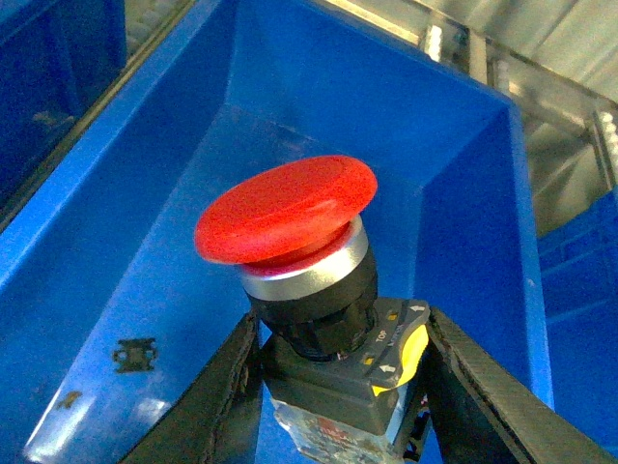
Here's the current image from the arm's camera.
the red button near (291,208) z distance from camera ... 68 millimetres
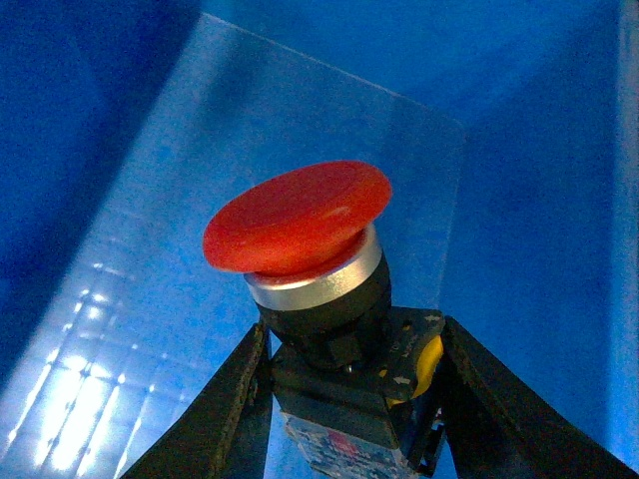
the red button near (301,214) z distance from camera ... 69 millimetres
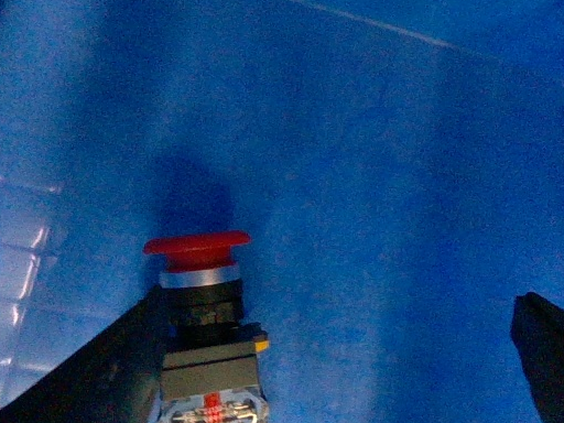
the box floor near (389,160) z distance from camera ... 212 millimetres
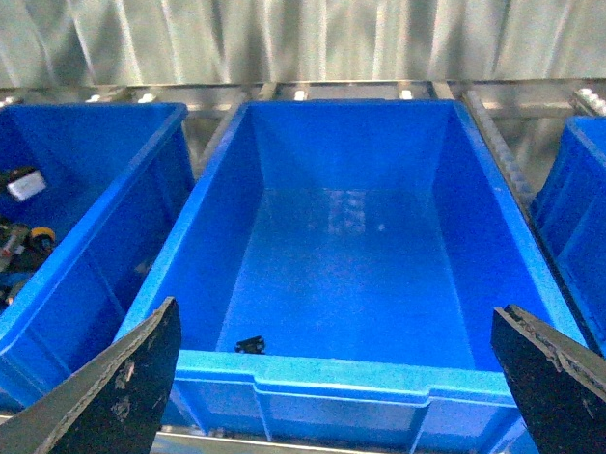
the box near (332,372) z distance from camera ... 266 millimetres
